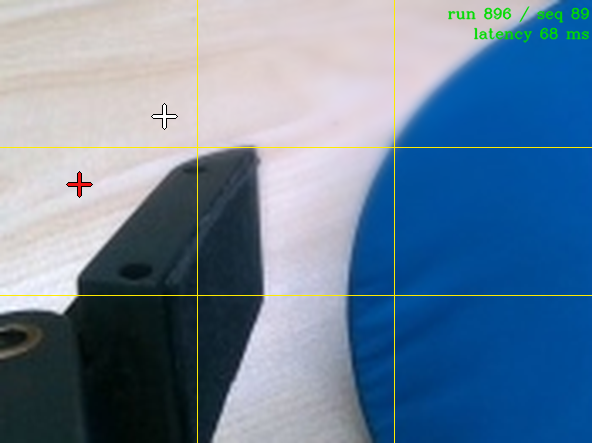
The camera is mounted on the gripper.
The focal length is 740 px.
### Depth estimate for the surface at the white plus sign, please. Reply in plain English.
Approximately 0.196 m.

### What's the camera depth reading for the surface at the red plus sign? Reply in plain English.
It's 0.186 m away.

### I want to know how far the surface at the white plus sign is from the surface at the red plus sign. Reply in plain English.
That's roughly 0.027 m.

